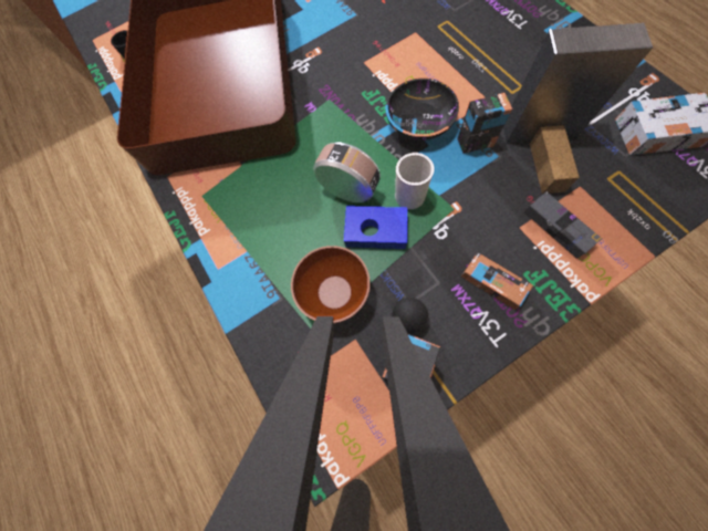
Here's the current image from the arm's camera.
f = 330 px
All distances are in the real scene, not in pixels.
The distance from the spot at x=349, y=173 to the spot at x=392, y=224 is 8.7 centimetres.
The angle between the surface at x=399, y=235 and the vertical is 90 deg.
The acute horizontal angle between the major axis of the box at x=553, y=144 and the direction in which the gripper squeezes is 87 deg.
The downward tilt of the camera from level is 72 deg.
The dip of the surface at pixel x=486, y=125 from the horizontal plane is 90 deg.
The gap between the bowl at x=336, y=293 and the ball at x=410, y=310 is 3.5 centimetres.
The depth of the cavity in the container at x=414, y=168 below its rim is 6.1 centimetres.
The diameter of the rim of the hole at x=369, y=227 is 2.5 centimetres.
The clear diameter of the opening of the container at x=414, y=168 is 4.1 centimetres.
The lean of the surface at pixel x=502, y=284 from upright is 90 deg.
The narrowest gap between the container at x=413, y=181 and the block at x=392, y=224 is 0.9 centimetres.
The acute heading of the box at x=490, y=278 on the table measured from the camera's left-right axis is 36 deg.
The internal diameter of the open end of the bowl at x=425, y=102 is 9.7 centimetres.
